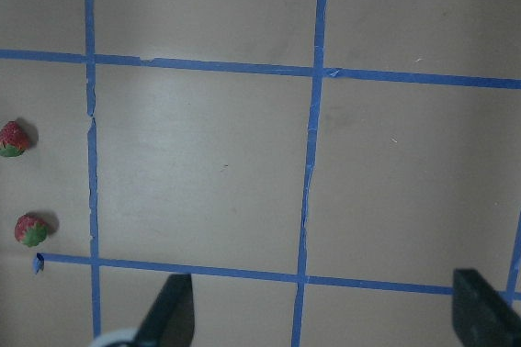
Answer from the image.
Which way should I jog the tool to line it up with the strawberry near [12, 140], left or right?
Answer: left
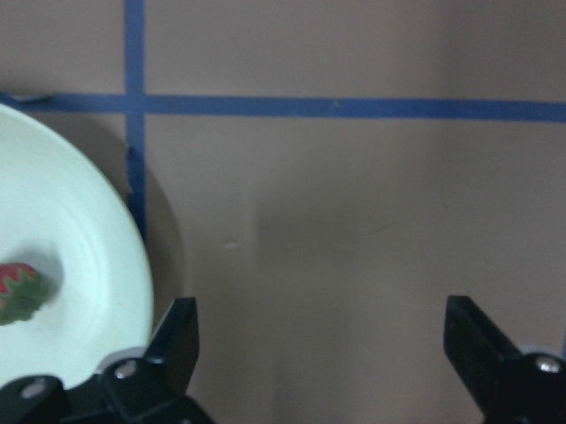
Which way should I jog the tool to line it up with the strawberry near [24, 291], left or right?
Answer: left
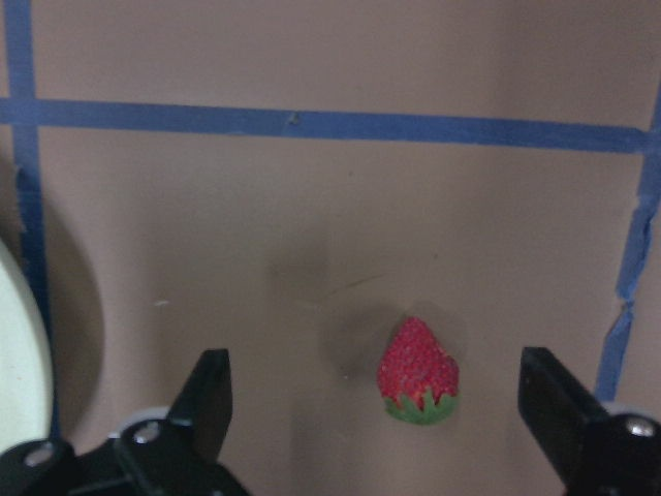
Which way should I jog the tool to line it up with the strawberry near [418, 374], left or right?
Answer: right
